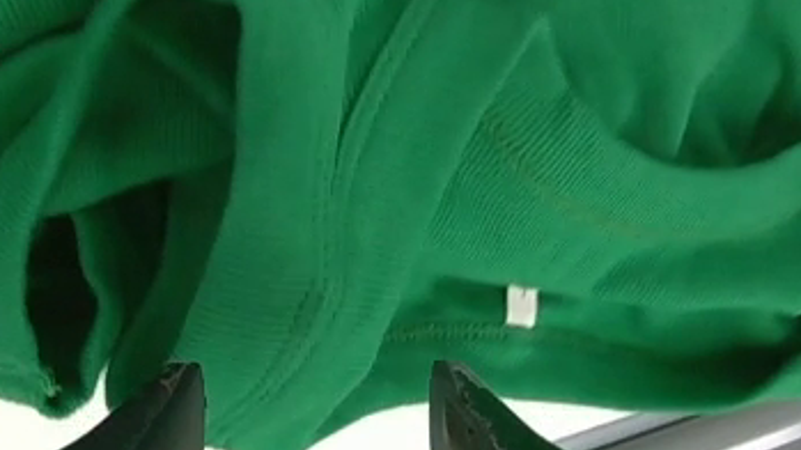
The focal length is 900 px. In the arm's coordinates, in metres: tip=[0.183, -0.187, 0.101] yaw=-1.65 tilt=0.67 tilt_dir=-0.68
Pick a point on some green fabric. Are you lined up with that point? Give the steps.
Green fabric: at (354, 49)
Where the gripper would land if lowered vertically: (264, 334)
Error right in the picture ≈ 0.021 m
Error up in the picture ≈ 0.052 m
Picture right, in the arm's axes = (cos(yaw), sin(yaw)) = (cos(-1.65), sin(-1.65)) = (-0.079, -0.997)
Picture up, in the arm's axes = (-sin(yaw), cos(yaw)) = (0.997, -0.079)
Move = error right × picture right + error up × picture up = 0.021 × (-0.079, -0.997) + 0.052 × (0.997, -0.079) = (0.050, -0.025) m
Goal = tip + move = (0.183, -0.187) + (0.050, -0.025) = (0.233, -0.212) m
Length of the move = √(0.050² + (-0.025)²) = 0.056 m
Lined up (within 0.02 m)? 0.056 ≥ 0.02, so no
